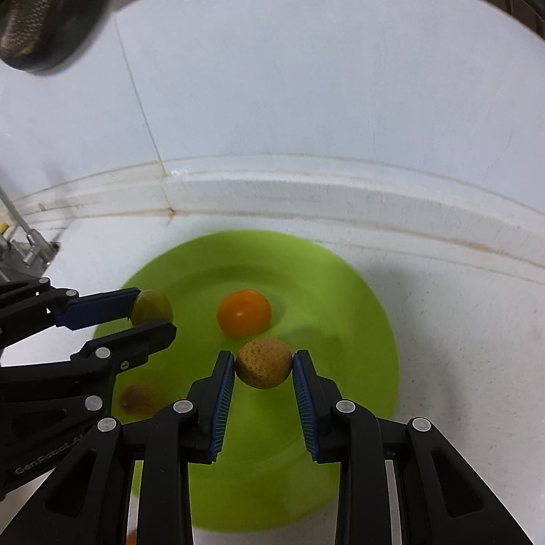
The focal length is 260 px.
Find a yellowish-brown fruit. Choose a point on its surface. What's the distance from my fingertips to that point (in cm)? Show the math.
Where the fingertips would meet: pixel (265, 358), depth ≈ 12.9 cm
Yellowish-brown fruit: pixel (265, 360), depth ≈ 10.9 cm
Ahead = object depth - fingertip depth = 10.9 - 12.9 = -2.0 cm
Right of the fingertips ≈ 0.0 cm
Down from the fingertips ≈ -0.5 cm
Straight-line distance = sqrt(ahead^2 + right^2 + down^2) = sqrt((-2.0)^2 + 0.0^2 + (-0.5)^2) = 2.1 cm
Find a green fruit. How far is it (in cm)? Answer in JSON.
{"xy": [151, 305], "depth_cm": 13.6}
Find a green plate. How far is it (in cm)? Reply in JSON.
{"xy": [263, 483], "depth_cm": 11.1}
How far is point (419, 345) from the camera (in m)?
0.156
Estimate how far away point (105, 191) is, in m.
0.268
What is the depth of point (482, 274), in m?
0.180
